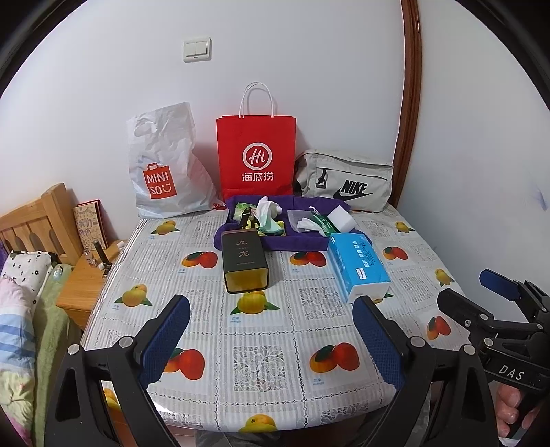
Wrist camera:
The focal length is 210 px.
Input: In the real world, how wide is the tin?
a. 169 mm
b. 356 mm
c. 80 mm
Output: c
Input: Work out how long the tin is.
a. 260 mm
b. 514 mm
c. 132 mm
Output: c
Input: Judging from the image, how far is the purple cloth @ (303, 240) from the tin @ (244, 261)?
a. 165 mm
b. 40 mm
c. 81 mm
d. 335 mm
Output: a
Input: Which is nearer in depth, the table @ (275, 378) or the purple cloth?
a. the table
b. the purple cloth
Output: a
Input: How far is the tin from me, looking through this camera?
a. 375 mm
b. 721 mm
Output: a
